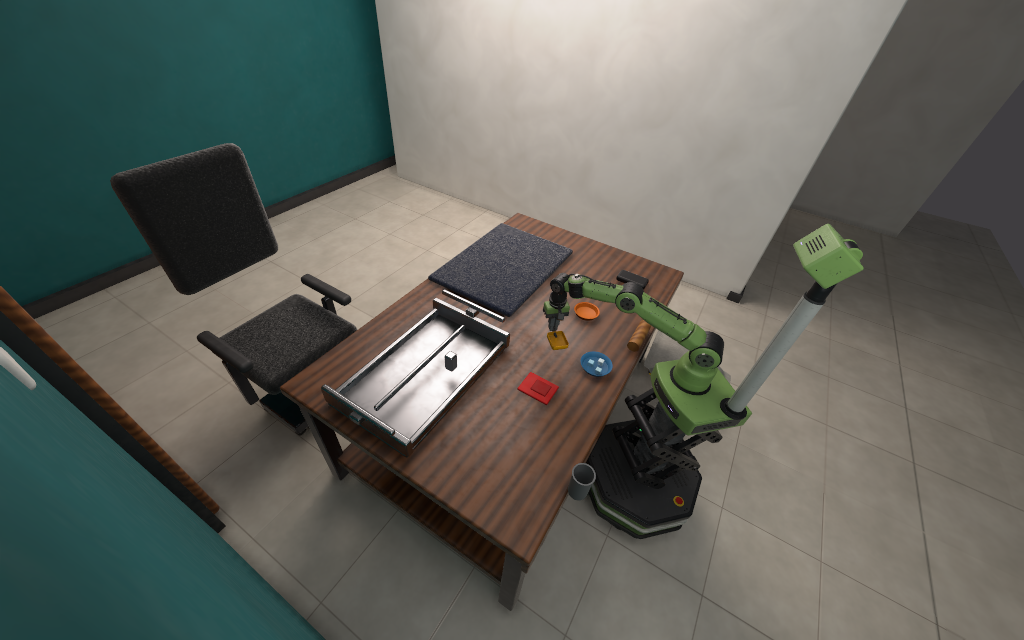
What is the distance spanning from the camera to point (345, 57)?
3.969 m

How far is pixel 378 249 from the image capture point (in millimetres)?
3643

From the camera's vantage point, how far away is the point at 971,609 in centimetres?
184.9

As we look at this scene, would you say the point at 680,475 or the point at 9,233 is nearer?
the point at 680,475

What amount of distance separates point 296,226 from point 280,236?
199 millimetres

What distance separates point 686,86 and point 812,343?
210.5cm

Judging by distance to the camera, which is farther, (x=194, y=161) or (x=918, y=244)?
(x=918, y=244)

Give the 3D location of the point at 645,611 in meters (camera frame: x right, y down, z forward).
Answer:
(0.578, 1.261, 1.763)

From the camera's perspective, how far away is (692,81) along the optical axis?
2734 millimetres

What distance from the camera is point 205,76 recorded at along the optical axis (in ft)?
10.128

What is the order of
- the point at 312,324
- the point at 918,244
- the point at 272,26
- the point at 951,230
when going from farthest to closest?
the point at 951,230 > the point at 918,244 > the point at 272,26 > the point at 312,324

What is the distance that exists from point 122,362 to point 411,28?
341.0cm

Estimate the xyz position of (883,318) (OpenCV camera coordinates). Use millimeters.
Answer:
(3082, -12, 3380)

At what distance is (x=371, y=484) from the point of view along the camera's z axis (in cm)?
190.3

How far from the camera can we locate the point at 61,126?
8.410ft

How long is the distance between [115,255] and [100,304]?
1.315 feet

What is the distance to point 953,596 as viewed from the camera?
6.180 feet

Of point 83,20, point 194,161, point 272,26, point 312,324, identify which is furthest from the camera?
point 272,26

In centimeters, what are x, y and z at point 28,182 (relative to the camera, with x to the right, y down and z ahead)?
(-301.3, -85.7, 253.9)

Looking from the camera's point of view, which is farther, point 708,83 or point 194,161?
point 708,83

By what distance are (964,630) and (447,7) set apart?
490.5 centimetres

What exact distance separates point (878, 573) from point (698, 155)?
8.653 ft

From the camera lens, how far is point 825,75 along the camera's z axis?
2378 millimetres
